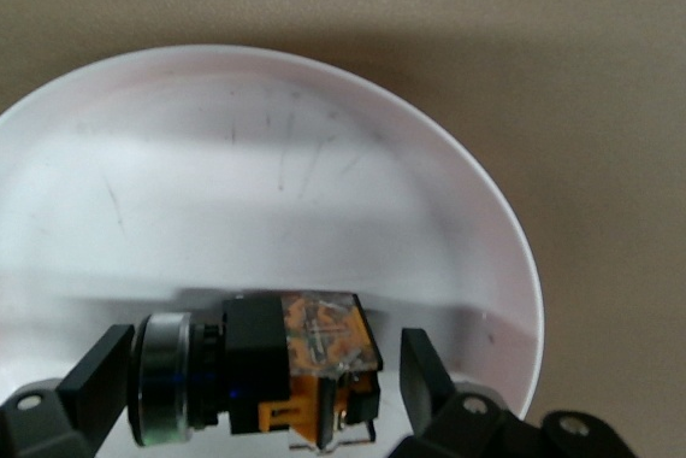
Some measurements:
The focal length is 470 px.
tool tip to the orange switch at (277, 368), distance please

~1.7 in.

